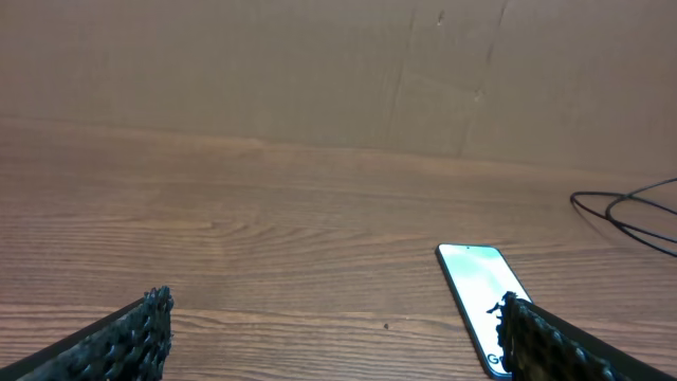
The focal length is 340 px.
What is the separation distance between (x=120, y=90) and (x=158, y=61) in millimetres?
82

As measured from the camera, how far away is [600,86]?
611mm

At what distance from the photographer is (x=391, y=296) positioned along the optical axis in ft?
1.074

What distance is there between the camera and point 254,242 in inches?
14.50

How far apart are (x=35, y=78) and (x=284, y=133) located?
1.283 feet

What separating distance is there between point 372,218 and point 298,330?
190mm

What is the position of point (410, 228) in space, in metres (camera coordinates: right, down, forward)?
(0.090, 0.046, 0.432)

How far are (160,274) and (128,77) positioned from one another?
383 millimetres

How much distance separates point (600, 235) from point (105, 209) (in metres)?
0.635

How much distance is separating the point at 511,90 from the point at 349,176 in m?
0.334

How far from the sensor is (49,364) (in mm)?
58

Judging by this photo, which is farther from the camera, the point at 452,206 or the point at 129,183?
the point at 452,206

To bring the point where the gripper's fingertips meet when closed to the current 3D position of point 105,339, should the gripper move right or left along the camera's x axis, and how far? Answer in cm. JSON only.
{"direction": "left", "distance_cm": 4.7}

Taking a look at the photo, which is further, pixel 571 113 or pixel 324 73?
pixel 571 113

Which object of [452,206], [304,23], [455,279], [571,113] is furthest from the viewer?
[571,113]

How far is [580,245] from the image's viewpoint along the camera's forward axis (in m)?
0.446

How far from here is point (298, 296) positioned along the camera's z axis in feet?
1.026

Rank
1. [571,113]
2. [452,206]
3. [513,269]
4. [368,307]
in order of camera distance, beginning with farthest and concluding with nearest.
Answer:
[571,113]
[452,206]
[513,269]
[368,307]

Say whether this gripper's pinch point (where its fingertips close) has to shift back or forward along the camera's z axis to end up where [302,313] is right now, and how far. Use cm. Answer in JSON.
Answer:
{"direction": "forward", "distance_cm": 20.3}

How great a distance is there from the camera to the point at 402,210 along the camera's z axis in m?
0.465

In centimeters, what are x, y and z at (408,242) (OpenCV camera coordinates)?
(8.1, 6.0, 40.3)

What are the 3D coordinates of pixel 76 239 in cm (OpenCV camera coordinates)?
(-26.1, 4.8, 33.8)

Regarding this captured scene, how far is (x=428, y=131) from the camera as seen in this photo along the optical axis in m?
0.627

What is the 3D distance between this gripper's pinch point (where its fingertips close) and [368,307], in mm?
232

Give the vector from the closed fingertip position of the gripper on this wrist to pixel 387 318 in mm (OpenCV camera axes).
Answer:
(44, 79, 210)

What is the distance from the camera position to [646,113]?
64.5 centimetres

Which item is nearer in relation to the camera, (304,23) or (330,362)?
(330,362)
